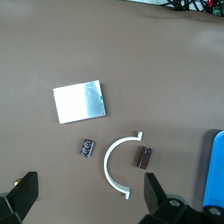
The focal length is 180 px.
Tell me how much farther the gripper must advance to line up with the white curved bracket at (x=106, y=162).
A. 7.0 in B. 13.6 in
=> B. 13.6 in
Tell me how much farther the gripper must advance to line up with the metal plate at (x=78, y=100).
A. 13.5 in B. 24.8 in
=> A. 13.5 in
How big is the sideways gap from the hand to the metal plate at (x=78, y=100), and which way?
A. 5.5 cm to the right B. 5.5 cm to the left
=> B. 5.5 cm to the left
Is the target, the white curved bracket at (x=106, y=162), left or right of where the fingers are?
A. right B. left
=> A. right
